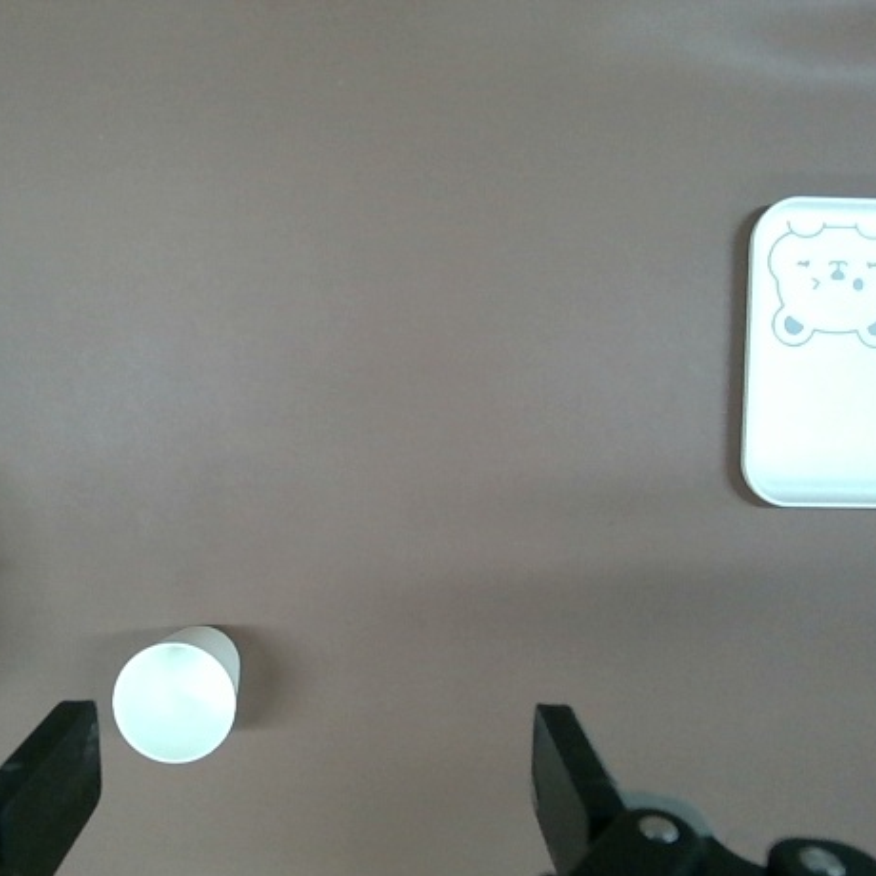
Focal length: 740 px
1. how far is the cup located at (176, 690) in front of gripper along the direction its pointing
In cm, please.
About 28.7 centimeters.
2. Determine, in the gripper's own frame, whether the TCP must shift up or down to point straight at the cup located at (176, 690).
Down.
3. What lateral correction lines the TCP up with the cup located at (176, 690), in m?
0.106 meters left.
